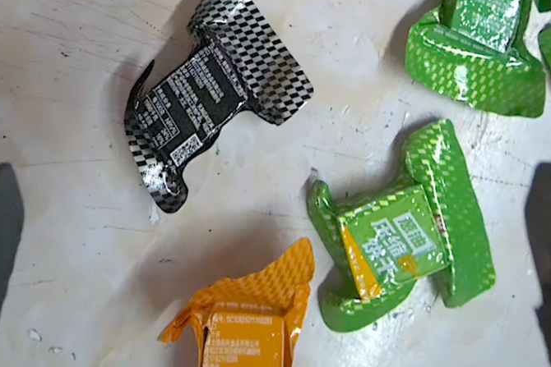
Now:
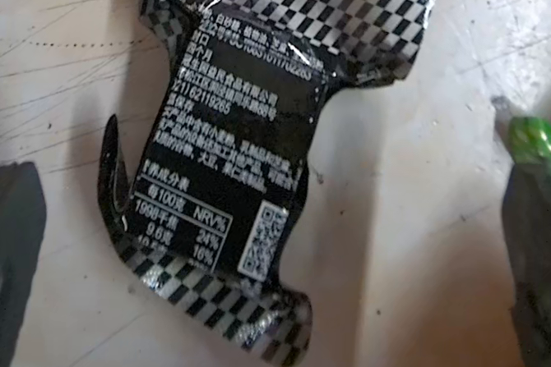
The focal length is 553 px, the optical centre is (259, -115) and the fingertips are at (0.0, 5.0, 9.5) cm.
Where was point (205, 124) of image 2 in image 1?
[189, 86]
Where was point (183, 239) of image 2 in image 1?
[155, 127]
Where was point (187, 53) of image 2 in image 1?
[197, 53]
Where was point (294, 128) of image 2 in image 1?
[223, 112]
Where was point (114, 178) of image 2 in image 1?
[142, 85]
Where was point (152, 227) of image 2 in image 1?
[146, 114]
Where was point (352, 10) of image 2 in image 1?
[272, 83]
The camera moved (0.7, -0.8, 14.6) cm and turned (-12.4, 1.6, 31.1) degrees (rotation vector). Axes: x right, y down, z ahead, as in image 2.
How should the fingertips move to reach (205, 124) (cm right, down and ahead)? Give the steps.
Same point in image 1: (189, 86)
Lens distortion: small
With the camera's turn undone = (189, 86) rotated by (12.4, -1.6, -31.1) degrees = (256, -25)
Disparity in y = -25 - 124 = -149 px
Pixels from centre = -25 - (-115) = 90 px
Depth = (focal length · move down - pixels from centre · move ahead) / disparity = (553 · (-0.8) - 90 · 14.6) / (-149) = (-442.4 - 1314) / (-149) = -1756.4 / (-149) = 11.8 cm
Right of the camera ≈ -1.2 cm
Down from the camera ≈ 4.7 cm
From the fingertips = (right, down, depth) - fingertips = (-1.2, 4.7, 11.8) - (0.0, 5.0, 9.5) = (-1.2, -0.3, 2.3) cm
Between the fingers? no
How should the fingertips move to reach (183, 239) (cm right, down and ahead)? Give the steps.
Same point in image 1: (155, 127)
Lens distortion: small
With the camera's turn undone = (155, 127) rotated by (12.4, -1.6, -31.1) degrees = (248, 21)
Disparity in y = 21 - 239 = -218 px
Pixels from centre = 21 - (-115) = 136 px
Depth = (focal length · move down - pixels from centre · move ahead) / disparity = (553 · (-0.8) - 136 · 14.6) / (-218) = (-442.4 - 1985.6) / (-218) = -2428 / (-218) = 11.1 cm
Right of the camera ≈ -1.5 cm
Down from the camera ≈ 6.7 cm
From the fingertips = (right, down, depth) - fingertips = (-1.5, 6.7, 11.1) - (0.0, 5.0, 9.5) = (-1.5, 1.7, 1.6) cm
Between the fingers? no
